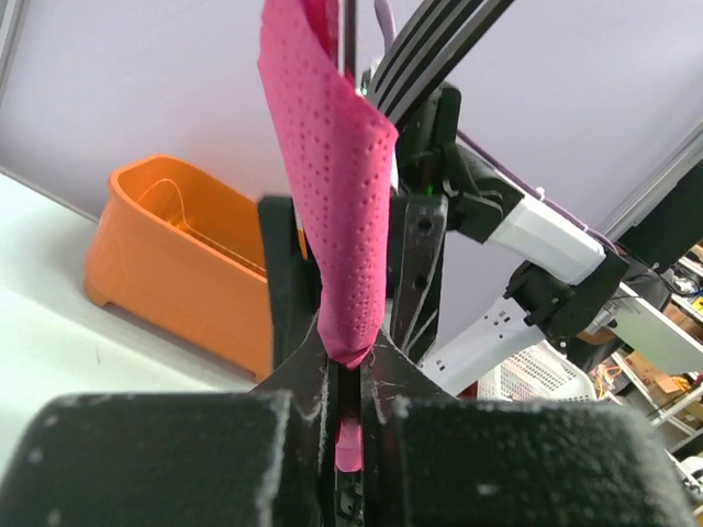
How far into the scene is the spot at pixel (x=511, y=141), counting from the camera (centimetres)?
76.4 cm.
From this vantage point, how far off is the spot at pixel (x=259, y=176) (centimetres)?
77.8 cm.
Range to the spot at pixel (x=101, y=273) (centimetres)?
56.7 cm.
